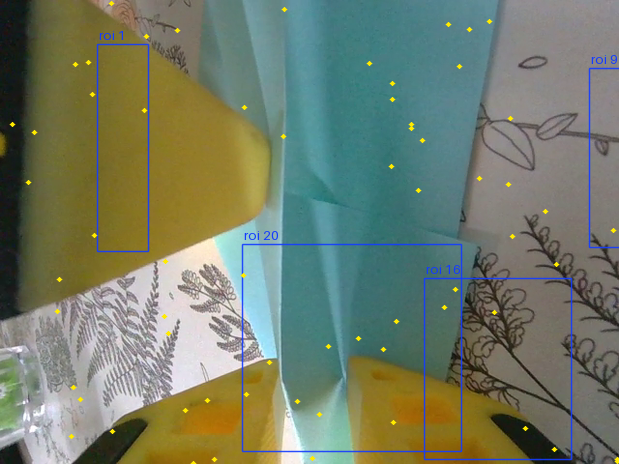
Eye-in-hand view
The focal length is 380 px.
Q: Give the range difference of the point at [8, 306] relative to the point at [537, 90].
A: roughly -28mm
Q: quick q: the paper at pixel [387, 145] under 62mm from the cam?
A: no
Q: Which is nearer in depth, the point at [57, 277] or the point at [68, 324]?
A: the point at [57, 277]
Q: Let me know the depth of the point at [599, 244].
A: roughly 63mm
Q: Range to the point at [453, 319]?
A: roughly 78mm
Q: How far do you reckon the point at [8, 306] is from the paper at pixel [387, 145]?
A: roughly 69mm
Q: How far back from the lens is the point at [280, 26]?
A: roughly 96mm
